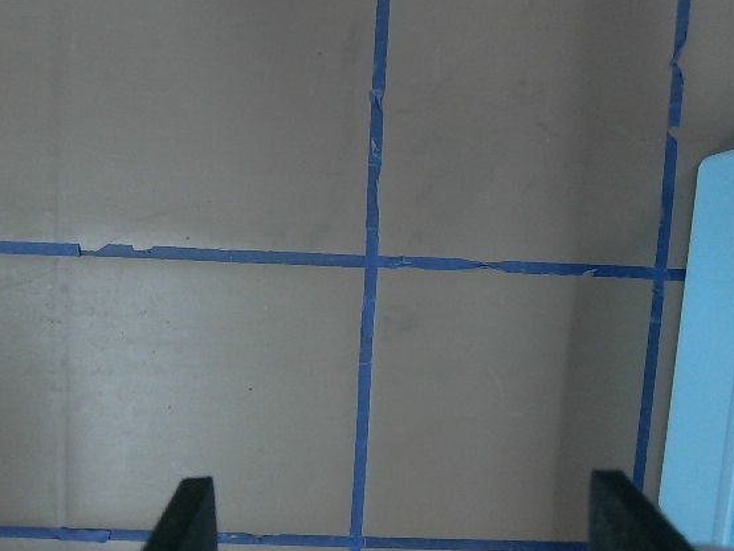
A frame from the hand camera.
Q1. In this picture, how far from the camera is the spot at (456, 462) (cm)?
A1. The spot at (456, 462) sits about 52.4 cm away.

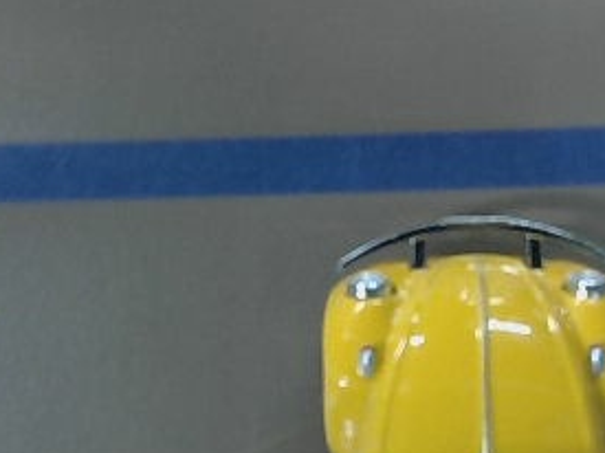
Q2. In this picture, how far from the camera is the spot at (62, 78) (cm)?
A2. The spot at (62, 78) sits about 18.7 cm away.

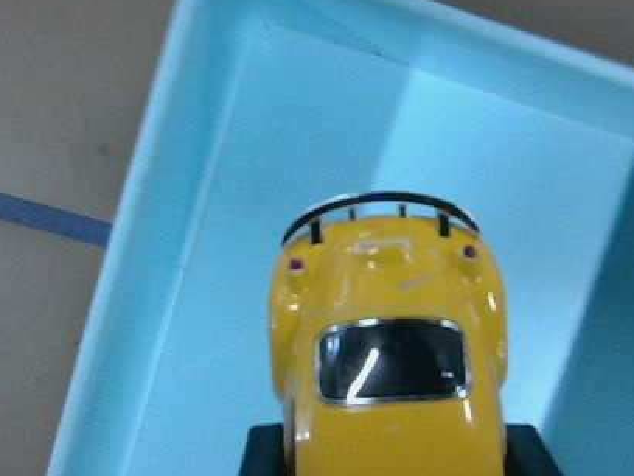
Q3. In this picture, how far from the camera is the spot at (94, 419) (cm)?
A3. The spot at (94, 419) sits about 22.9 cm away.

